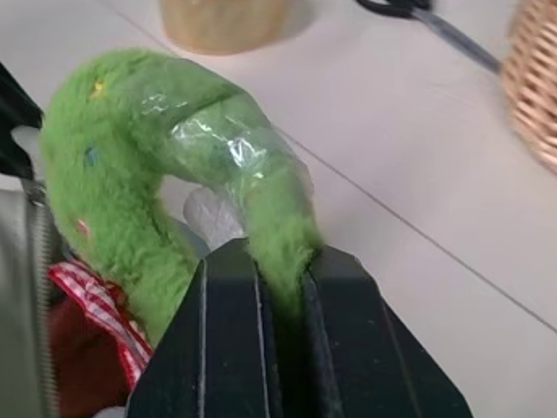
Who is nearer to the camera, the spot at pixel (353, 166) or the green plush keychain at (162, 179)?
The green plush keychain at (162, 179)
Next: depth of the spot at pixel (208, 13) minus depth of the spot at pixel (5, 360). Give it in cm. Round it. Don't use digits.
Thirty-four centimetres
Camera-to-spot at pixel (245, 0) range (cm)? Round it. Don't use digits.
Forty-six centimetres
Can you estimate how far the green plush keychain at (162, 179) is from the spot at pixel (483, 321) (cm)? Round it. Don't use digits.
Twenty-six centimetres
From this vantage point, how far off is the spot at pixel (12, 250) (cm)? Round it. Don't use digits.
Fifteen centimetres
